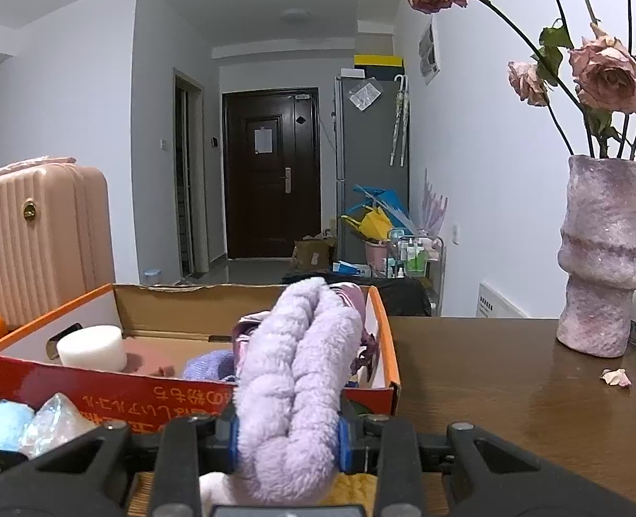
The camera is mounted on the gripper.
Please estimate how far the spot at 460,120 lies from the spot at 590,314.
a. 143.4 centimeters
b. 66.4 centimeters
a
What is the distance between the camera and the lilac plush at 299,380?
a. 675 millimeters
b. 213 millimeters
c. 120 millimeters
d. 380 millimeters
c
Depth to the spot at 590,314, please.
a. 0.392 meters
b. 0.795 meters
a
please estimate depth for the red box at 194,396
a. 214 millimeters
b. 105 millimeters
a
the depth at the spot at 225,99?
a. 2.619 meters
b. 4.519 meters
b
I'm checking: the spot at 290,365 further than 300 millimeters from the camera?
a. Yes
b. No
b
